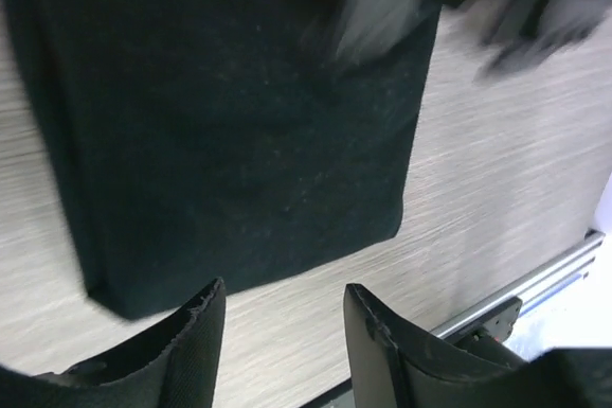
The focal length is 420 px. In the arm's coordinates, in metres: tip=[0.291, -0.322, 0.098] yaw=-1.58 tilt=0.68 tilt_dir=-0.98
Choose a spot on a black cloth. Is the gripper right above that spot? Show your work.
Black cloth: pixel (212, 153)
Going straight down, the gripper lands at: (208, 215)
Gap right in the image: about 0.005 m
Gap up in the image: about 0.030 m
Image right, in the arm's axes = (cos(yaw), sin(yaw)) = (cos(-1.58), sin(-1.58)) = (-0.009, -1.000)
Image up, in the arm's axes = (-sin(yaw), cos(yaw)) = (1.000, -0.009)
Move = gap right * image right + gap up * image up = 0.005 * (-0.009, -1.000) + 0.030 * (1.000, -0.009) = (0.030, -0.005) m
Goal = tip + move = (0.291, -0.322) + (0.030, -0.005) = (0.321, -0.327) m
Distance to move = sqrt(0.030^2 + (-0.005)^2) = 0.030 m
Lined up (within 0.02 m)? 0.030 >= 0.02, so no
